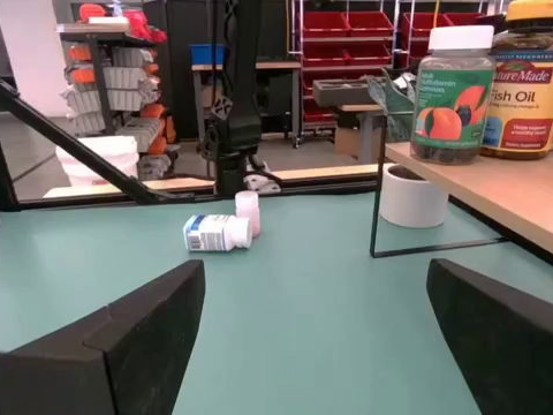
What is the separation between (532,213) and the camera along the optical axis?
236mm

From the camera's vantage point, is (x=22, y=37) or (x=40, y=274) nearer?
(x=40, y=274)

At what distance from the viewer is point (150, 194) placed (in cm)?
61.4

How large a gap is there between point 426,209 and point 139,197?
44.4 centimetres

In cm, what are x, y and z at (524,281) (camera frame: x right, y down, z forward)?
(28.1, 8.4, 41.6)

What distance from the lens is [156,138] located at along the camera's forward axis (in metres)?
3.09

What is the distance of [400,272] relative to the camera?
0.44 meters

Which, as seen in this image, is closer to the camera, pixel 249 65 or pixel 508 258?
pixel 508 258

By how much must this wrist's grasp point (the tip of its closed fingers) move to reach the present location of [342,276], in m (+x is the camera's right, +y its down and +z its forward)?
(0.066, 0.061, 0.325)

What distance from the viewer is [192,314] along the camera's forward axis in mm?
95

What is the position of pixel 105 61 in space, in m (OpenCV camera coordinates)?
(-1.098, -0.934, 2.389)

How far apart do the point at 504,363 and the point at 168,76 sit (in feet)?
13.56

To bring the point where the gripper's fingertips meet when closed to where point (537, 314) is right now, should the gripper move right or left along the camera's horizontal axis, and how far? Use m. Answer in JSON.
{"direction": "right", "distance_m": 0.038}

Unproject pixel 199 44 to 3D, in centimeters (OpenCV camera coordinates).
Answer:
(-75.6, -160.7, 367.8)

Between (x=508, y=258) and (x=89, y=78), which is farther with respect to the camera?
(x=89, y=78)

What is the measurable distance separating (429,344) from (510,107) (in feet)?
0.73

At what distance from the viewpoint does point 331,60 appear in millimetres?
3709

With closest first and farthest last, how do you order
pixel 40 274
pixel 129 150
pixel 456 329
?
pixel 456 329
pixel 40 274
pixel 129 150

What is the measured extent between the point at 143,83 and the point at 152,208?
2.21m

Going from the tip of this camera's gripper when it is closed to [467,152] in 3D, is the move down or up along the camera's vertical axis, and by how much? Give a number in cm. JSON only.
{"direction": "up", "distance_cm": 6.7}

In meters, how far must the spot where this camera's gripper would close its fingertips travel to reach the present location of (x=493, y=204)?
0.20

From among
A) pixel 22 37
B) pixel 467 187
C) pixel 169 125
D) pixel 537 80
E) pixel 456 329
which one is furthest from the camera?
pixel 22 37

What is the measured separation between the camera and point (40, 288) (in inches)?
16.51

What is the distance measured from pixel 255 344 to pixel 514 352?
0.29 m

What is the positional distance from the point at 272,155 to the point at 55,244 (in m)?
3.20

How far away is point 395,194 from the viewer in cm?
53.8

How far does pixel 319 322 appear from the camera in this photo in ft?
1.20
